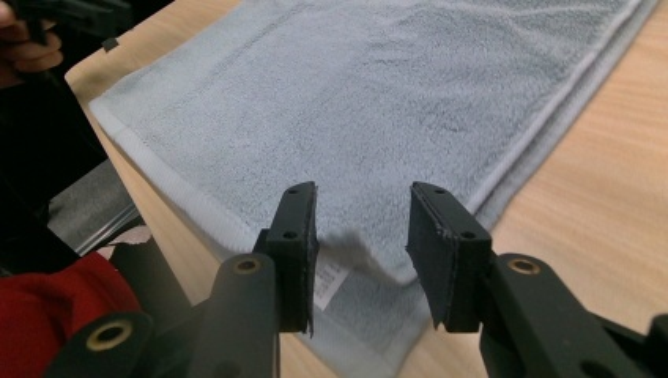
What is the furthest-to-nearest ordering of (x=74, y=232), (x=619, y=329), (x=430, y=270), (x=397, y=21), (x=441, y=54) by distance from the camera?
1. (x=74, y=232)
2. (x=397, y=21)
3. (x=441, y=54)
4. (x=430, y=270)
5. (x=619, y=329)

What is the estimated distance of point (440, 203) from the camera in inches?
3.54

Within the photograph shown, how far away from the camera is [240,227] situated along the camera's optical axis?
0.626 feet

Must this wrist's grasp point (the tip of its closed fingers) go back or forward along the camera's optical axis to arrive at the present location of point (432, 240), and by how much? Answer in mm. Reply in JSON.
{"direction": "back", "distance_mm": 27}

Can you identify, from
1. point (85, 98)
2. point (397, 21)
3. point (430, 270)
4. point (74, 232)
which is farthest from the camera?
point (74, 232)

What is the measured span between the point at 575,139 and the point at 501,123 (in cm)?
3.4

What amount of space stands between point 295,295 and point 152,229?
17.4 centimetres

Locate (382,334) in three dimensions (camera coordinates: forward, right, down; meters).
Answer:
(0.134, 0.019, 0.057)

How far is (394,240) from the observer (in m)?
0.15

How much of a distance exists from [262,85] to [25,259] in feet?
1.31

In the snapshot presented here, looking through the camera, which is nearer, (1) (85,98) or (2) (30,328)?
(2) (30,328)

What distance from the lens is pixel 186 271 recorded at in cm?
18.5

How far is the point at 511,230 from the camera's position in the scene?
0.14 meters

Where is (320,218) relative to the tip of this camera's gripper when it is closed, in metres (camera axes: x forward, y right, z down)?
(0.061, -0.015, 0.006)

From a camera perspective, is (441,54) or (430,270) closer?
(430,270)

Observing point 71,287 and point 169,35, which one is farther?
point 169,35

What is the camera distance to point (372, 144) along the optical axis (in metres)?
0.20

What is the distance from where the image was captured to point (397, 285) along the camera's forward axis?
5.55 inches

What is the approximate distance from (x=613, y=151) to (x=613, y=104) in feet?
0.10

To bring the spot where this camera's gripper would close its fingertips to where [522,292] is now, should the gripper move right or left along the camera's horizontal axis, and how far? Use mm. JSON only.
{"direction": "right", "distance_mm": 25}

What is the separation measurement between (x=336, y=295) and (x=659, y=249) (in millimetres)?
122

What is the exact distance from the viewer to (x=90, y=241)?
1.28 meters

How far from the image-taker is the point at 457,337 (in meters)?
0.12

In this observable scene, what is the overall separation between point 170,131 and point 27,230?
303 millimetres

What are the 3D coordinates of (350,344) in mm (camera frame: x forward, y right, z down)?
(135, 7, 61)

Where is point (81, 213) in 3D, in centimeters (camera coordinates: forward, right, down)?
(140.3, -104.0, 9.7)

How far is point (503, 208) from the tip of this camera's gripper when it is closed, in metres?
0.08
